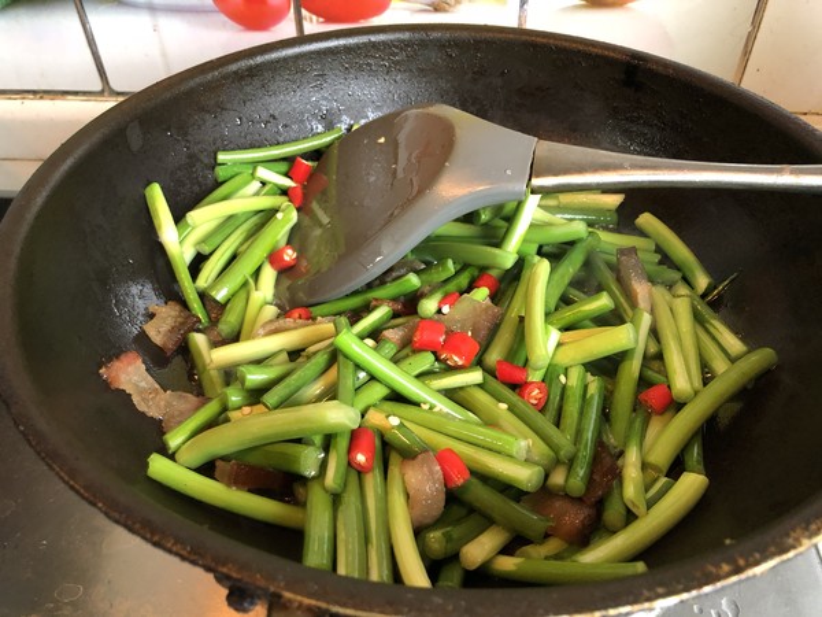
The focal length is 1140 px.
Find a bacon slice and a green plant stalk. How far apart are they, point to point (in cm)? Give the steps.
Bacon slice: pixel (148, 391), depth ≈ 38.0 cm
Green plant stalk: pixel (267, 431), depth ≈ 35.4 cm
Gap across the image ≈ 4.4 cm
Depth gap = 38.0 − 35.4 = 2.6 cm
Total distance = √(gap across the image² + depth gap²) = √(4.4² + 2.6²) = 5.1 cm
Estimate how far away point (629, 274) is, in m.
0.423
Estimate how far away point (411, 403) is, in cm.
37.8
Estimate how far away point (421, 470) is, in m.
0.352
